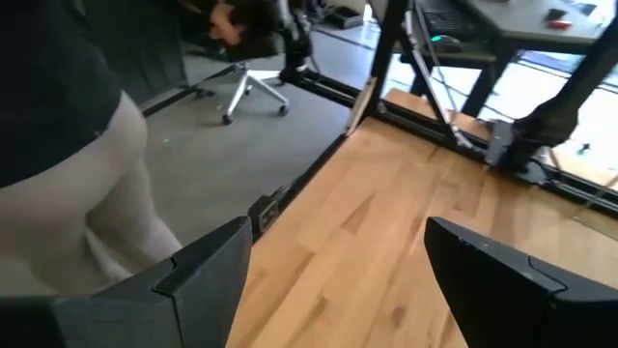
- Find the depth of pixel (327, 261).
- 520 mm
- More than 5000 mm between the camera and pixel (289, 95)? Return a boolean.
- false
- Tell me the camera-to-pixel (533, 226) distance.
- 618 mm
